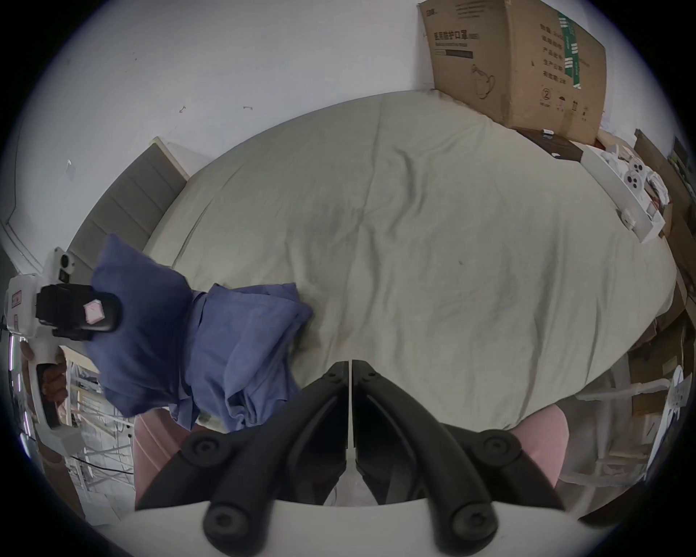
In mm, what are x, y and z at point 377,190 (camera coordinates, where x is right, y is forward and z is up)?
(47, 314, 143)

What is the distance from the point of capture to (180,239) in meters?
0.47

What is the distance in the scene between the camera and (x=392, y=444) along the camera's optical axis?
56 mm

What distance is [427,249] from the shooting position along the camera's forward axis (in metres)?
0.24

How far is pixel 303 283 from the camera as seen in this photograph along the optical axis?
0.851 ft

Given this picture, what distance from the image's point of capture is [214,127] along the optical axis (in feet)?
2.48

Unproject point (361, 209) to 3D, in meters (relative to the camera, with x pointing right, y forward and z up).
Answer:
(0.021, 0.300, 0.105)

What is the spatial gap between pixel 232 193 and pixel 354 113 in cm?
50.3

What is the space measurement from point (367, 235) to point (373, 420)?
0.23 m

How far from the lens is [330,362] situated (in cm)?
20.0

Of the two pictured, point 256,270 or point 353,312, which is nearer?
point 353,312

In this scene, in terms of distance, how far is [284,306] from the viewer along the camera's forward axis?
0.673 ft

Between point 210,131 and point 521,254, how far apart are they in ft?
4.49

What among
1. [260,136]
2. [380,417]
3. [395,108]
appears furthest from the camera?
[260,136]

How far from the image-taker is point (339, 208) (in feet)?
1.03

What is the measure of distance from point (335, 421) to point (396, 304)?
0.513 feet

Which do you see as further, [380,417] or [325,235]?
[325,235]

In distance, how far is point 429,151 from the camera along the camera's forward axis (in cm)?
34.2

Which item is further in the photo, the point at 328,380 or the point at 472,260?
the point at 472,260

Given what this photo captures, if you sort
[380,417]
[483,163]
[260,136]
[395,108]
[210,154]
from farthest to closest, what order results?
[210,154] > [260,136] > [395,108] > [483,163] > [380,417]

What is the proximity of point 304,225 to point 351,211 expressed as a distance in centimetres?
7.8

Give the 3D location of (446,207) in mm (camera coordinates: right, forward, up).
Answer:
(141, 261, 102)

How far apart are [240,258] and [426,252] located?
0.29 meters
